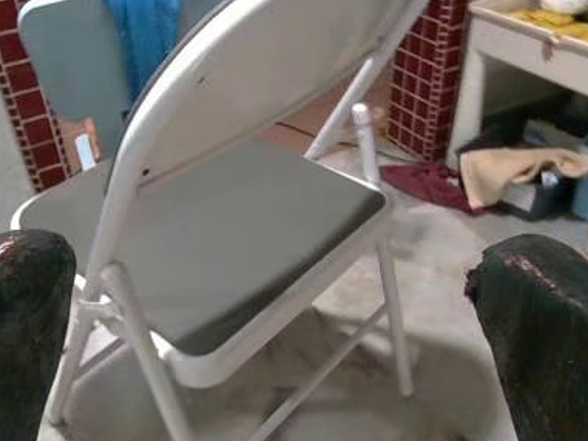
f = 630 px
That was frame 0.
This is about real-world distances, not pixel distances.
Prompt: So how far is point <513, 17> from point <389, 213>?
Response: Around 711 mm

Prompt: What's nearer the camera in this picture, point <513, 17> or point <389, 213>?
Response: Point <389, 213>

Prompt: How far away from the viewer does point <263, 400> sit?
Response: Around 1027 mm

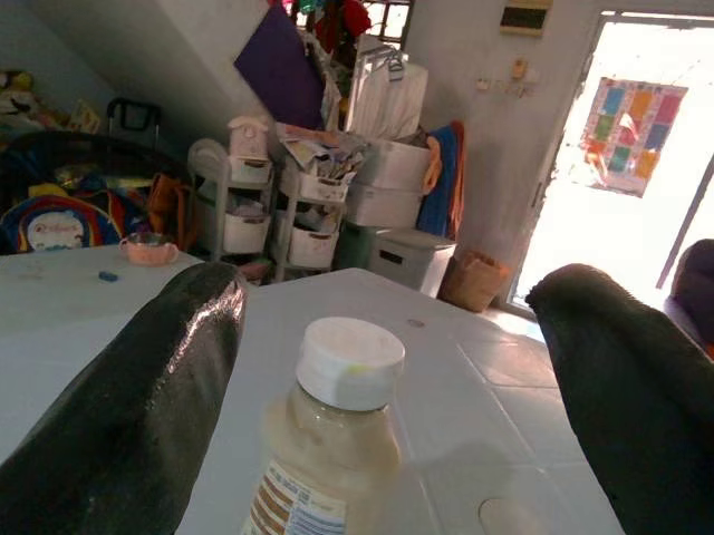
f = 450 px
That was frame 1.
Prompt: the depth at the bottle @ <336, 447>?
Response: Around 171 mm

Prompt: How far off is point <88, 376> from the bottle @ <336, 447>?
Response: Around 125 mm

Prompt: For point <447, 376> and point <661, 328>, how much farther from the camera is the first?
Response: Around 413 mm

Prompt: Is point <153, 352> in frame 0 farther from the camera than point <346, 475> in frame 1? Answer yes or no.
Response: Yes

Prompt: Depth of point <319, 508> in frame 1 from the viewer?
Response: Around 172 mm

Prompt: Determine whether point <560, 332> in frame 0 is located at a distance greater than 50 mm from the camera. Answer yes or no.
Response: Yes

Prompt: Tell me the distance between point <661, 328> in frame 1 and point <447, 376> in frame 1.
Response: Around 431 mm

